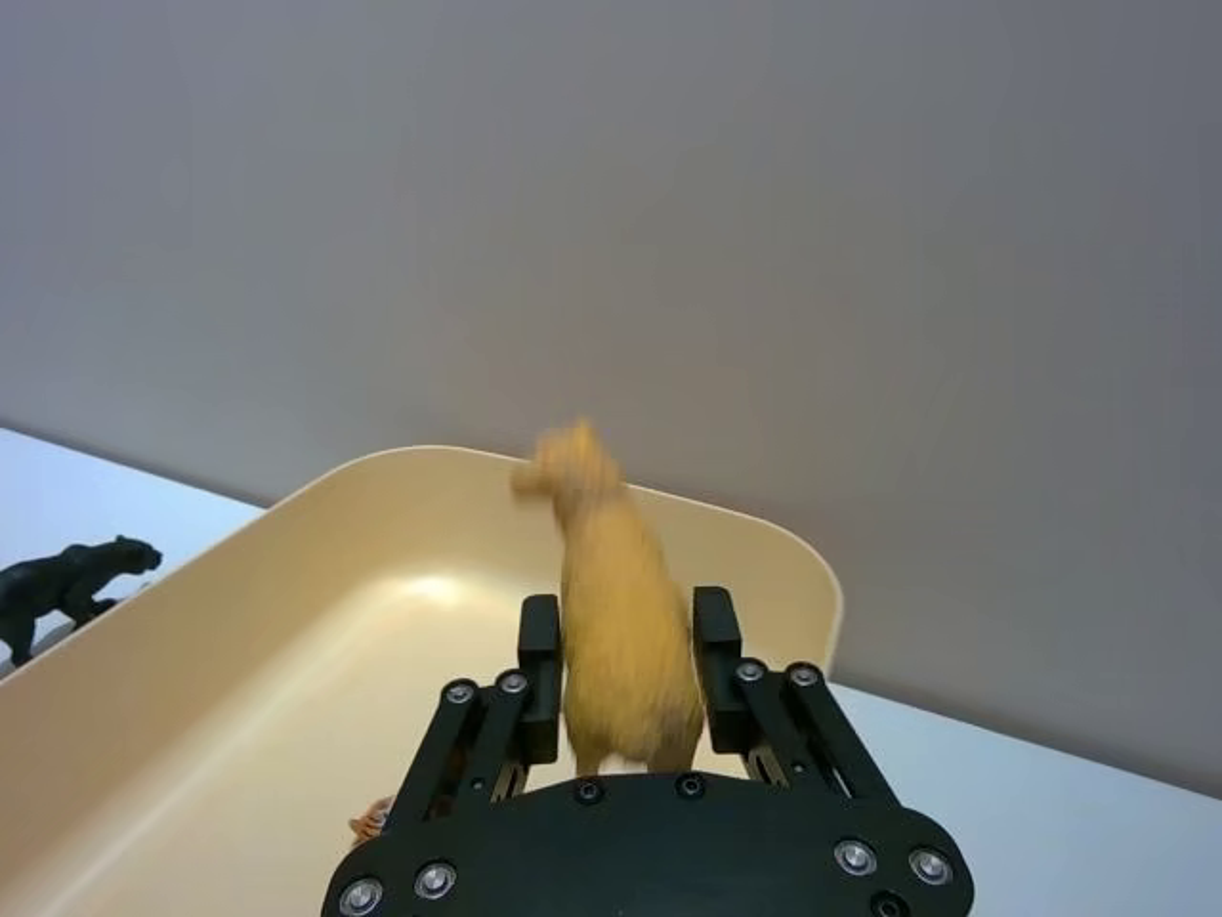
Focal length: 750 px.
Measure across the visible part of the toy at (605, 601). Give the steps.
Real size ≈ 2.6 cm
Opposite edges: (561, 611), (675, 586)
Size in the image = sqrt((675 - 561)^2 + (611 - 586)^2) = 117 px
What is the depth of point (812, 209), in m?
0.26
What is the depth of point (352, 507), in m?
0.37
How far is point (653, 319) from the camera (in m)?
0.31
